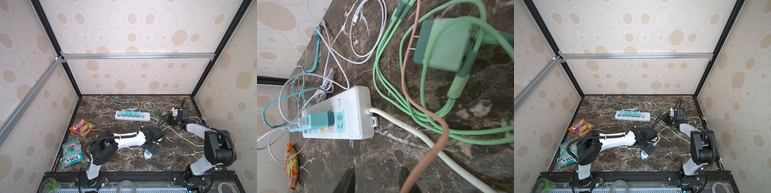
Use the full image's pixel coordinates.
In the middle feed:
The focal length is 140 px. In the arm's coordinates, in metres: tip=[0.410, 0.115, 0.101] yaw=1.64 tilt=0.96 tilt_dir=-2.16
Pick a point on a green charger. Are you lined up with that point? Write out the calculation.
Green charger: pixel (445, 44)
Where the gripper would land if lowered straight down: (431, 148)
Gap right in the picture ≈ 0.027 m
Gap up in the picture ≈ 0.094 m
Picture right, in the arm's axes = (cos(yaw), sin(yaw)) = (cos(1.64), sin(1.64)) = (-0.069, 0.998)
Picture up, in the arm's axes = (-sin(yaw), cos(yaw)) = (-0.998, -0.069)
Move = gap right * picture right + gap up * picture up = 0.027 * (-0.069, 0.998) + 0.094 * (-0.998, -0.069) = (-0.096, 0.020) m
New position = tip + move = (0.410, 0.115) + (-0.096, 0.020) = (0.314, 0.135) m
Length of the move = sqrt((-0.096)^2 + 0.020^2) = 0.098 m
Lined up (within 0.02 m)? 0.098 >= 0.02, so no
